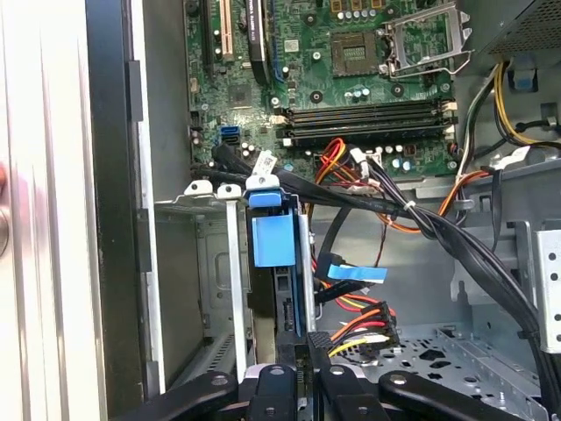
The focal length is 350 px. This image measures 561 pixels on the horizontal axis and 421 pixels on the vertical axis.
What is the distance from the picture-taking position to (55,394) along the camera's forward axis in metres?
0.347

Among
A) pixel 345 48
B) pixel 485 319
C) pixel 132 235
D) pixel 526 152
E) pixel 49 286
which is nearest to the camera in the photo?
pixel 132 235

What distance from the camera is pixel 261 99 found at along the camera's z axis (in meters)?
0.325

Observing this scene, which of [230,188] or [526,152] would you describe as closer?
[230,188]

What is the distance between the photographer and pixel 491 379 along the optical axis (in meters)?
0.223

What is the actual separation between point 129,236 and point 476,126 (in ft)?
1.031

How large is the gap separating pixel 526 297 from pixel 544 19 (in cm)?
19.3

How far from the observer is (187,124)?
0.314 m

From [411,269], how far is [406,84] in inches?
6.81

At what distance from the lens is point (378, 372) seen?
25.8 cm

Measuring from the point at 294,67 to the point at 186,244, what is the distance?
0.627 feet

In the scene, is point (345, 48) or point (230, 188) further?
point (345, 48)

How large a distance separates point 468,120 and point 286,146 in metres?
0.166

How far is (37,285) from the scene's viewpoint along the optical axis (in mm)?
352

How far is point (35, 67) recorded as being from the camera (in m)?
0.356

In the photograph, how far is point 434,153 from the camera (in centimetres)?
31.6

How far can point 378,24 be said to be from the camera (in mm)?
322

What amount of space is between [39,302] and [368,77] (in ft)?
1.289

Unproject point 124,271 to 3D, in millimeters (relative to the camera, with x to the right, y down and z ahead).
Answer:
(-75, 28, 168)

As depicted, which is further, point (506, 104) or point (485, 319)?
point (506, 104)

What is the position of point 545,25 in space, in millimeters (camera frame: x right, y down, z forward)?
(193, -136, 249)

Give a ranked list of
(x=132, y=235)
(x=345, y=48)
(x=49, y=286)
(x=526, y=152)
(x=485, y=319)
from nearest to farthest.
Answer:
(x=132, y=235) < (x=526, y=152) < (x=485, y=319) < (x=345, y=48) < (x=49, y=286)

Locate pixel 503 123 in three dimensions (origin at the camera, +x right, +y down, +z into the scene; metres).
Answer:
(0.189, -0.076, 0.289)
